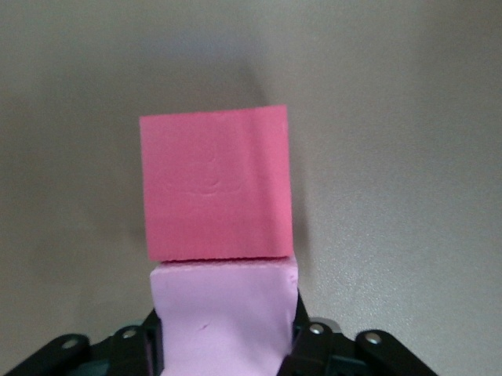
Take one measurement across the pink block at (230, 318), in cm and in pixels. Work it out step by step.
Real size ≈ 5.6 cm
Edges: (162, 323), (295, 315)
Apparent size = √((295 - 162)² + (323 - 315)²) = 133 px
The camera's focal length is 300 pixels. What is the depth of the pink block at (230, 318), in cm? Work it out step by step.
Distance from the camera = focal length · real size / apparent size = 300 · 5.6 / 133 = 12.6 cm
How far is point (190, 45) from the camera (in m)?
0.179
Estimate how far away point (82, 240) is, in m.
0.189
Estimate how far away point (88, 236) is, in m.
0.188
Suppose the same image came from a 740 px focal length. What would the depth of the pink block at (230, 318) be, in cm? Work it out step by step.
Distance from the camera = focal length · real size / apparent size = 740 · 5.6 / 133 = 31.2 cm
